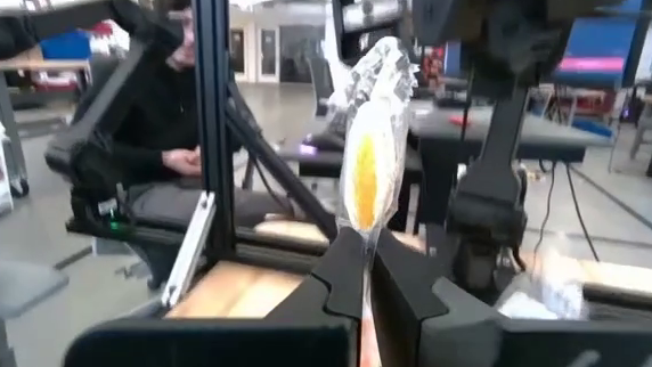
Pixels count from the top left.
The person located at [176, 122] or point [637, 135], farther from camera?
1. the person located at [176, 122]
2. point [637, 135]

2.

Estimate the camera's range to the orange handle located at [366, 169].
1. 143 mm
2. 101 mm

2.

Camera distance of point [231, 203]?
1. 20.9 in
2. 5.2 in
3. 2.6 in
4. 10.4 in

1.

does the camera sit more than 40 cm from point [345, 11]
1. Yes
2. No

2.

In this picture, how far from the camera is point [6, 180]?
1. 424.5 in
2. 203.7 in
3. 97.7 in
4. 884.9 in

3.

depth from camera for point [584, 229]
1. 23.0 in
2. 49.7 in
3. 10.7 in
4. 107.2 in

4.

